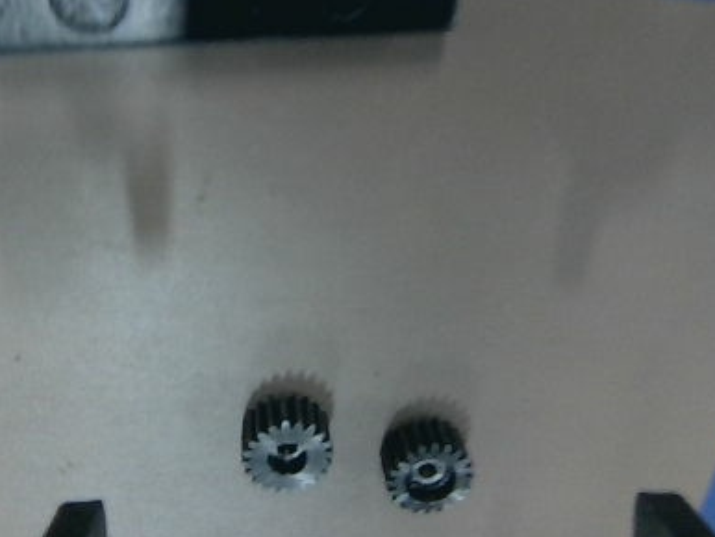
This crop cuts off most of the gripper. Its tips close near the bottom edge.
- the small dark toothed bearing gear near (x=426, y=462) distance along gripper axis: 4.9 cm
